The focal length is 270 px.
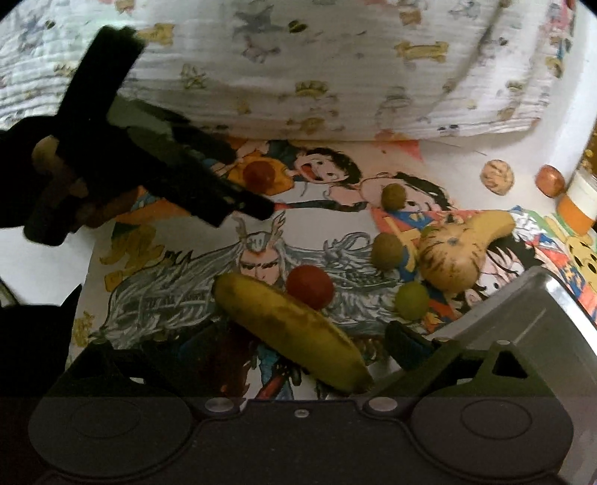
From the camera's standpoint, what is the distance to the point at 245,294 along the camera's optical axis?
15.3 centimetres

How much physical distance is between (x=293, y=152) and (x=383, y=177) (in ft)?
0.37

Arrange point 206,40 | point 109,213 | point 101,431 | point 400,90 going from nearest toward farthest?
point 101,431
point 109,213
point 206,40
point 400,90

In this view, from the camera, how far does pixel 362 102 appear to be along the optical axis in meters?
0.28

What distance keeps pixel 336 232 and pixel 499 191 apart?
291 millimetres

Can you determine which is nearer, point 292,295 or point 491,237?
point 292,295

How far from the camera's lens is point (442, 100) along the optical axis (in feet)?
0.95

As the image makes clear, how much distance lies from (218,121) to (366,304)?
0.825 feet

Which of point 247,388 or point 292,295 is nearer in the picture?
point 247,388

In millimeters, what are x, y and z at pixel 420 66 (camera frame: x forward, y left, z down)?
(247, -138, -221)

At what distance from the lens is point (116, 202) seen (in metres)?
0.17

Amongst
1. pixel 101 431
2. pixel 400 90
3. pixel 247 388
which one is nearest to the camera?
pixel 101 431

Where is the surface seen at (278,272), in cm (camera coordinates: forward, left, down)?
(20.0, 1.7, 1.2)

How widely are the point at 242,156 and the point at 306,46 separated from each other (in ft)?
0.48

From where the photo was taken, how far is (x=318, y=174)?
0.30m

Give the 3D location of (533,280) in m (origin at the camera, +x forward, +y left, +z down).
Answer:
(0.212, -0.238, 0.025)

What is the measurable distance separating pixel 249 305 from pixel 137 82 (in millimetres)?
281

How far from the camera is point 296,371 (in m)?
0.15

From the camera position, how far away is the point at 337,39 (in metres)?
0.22

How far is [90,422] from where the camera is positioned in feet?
0.13

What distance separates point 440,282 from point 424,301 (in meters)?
0.02

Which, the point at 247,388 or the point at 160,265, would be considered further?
the point at 160,265

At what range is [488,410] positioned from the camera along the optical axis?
0.146ft
